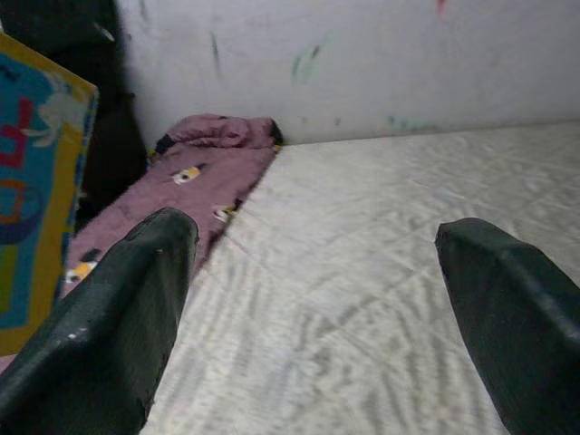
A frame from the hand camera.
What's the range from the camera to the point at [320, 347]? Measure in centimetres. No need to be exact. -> 57
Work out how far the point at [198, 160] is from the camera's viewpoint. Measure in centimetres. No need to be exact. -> 128
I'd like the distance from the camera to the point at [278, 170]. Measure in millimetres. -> 1181
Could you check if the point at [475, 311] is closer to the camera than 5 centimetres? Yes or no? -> no
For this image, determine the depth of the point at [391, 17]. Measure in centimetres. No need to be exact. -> 113
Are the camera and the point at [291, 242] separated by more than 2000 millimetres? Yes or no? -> no
